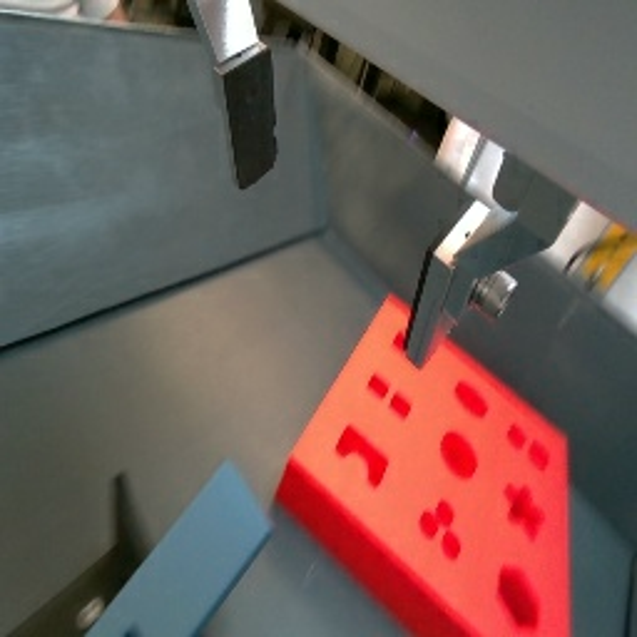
The depth of the point at (x=600, y=563) is 41.0 cm.
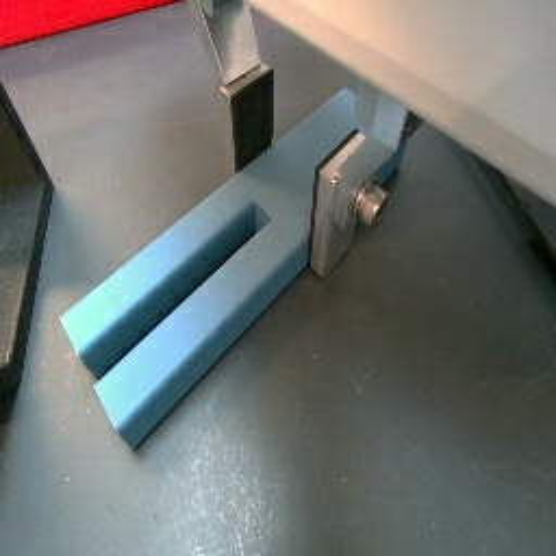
The depth of the point at (x=383, y=405) is 11.4 cm.
